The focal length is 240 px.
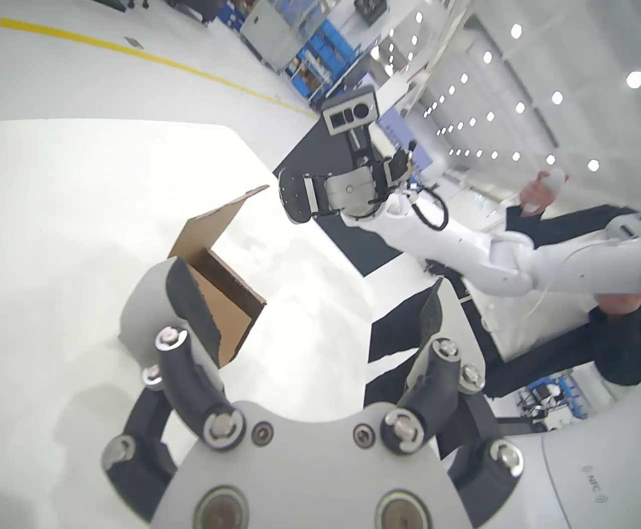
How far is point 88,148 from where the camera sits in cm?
28.6

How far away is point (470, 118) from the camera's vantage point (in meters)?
5.64

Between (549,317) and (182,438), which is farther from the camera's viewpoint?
(549,317)

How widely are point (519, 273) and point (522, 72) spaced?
20.974ft

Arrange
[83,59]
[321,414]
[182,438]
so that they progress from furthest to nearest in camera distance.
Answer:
1. [83,59]
2. [321,414]
3. [182,438]

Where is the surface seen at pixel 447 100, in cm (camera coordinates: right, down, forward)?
(337.9, -418.2, 574.9)

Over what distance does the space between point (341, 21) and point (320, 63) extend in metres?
1.09

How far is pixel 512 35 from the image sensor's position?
383.0cm

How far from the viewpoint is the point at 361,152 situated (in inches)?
13.13

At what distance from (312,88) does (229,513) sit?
7.18m

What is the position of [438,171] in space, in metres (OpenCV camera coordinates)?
(3.271, -2.490, 6.090)

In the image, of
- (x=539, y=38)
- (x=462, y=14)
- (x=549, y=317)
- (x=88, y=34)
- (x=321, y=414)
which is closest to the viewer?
(x=321, y=414)

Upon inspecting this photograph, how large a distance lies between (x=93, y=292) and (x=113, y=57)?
2192mm

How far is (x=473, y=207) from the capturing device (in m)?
5.38

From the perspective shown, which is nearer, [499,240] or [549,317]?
[499,240]

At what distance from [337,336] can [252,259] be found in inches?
8.45

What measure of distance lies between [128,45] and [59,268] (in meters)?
2.53

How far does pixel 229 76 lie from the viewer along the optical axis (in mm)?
2943

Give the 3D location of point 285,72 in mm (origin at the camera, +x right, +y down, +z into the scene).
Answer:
(-661, -4695, 5563)

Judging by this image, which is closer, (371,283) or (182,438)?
(182,438)

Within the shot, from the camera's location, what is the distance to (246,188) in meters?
0.50

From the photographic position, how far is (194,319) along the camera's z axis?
8.8 centimetres

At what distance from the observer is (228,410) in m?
0.06
